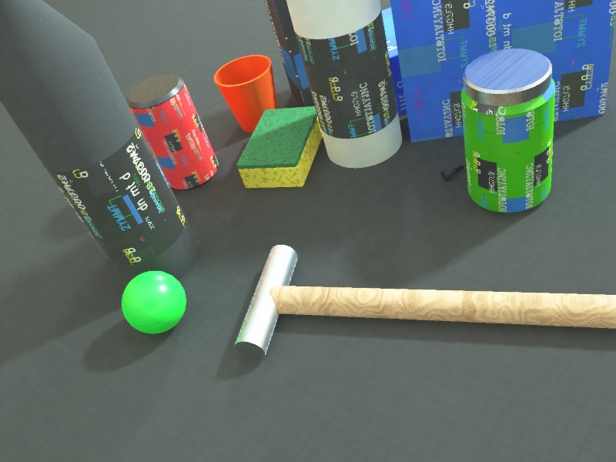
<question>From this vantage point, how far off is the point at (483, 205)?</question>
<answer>55.3 cm.</answer>
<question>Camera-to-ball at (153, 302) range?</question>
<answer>51.0 cm.</answer>
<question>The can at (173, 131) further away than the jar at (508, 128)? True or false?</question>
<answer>True.</answer>
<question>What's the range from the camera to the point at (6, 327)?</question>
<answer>60.4 cm.</answer>
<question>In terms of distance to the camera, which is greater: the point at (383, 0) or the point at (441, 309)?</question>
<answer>The point at (383, 0).</answer>
